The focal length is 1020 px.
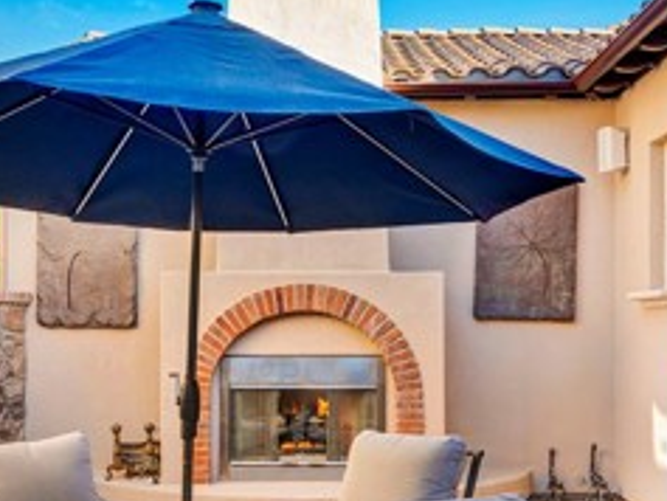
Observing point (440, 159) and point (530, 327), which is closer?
point (440, 159)

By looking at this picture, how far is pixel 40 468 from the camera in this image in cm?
522

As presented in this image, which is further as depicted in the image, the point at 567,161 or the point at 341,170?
the point at 567,161

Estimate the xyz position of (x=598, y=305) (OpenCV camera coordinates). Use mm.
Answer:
(2536, 546, 9764)

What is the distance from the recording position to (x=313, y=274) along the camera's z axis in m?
8.86

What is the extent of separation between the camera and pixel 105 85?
3.06m

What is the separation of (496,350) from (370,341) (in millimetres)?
1527

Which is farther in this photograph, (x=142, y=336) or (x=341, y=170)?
(x=142, y=336)

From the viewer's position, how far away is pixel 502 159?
13.2 feet

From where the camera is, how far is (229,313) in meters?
8.74

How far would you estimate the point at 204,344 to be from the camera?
867 cm

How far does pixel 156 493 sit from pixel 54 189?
4150 millimetres

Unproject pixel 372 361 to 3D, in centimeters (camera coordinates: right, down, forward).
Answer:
(35, 99, 888)

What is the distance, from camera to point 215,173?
16.6 ft

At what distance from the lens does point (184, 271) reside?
912cm

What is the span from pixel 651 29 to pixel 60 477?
5.17 meters

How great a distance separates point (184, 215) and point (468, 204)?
1553mm

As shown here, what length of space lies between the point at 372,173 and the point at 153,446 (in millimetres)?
5185

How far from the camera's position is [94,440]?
31.5 ft

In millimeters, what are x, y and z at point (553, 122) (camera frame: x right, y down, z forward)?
(2090, -1182, 9934)

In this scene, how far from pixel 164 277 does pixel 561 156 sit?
12.9 ft
